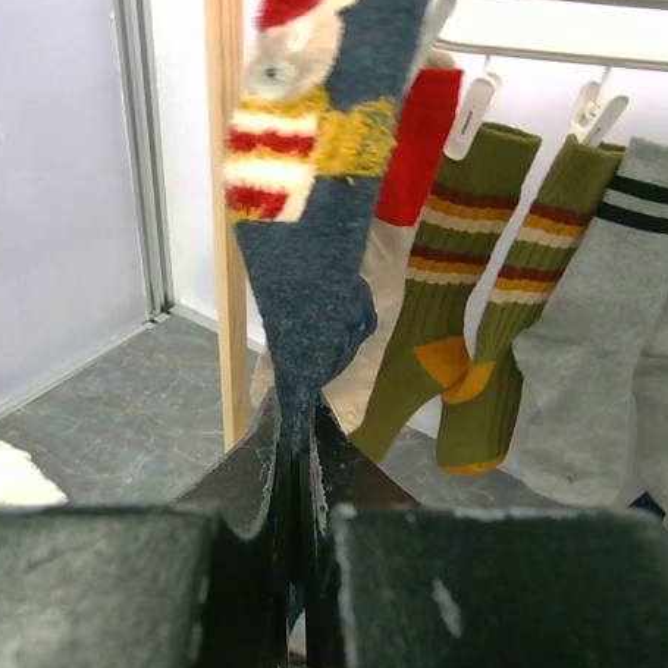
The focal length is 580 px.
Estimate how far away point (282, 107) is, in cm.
10.5
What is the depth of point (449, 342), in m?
0.418
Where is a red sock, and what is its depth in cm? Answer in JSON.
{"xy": [427, 115], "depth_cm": 24.9}
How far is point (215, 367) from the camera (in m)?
0.732
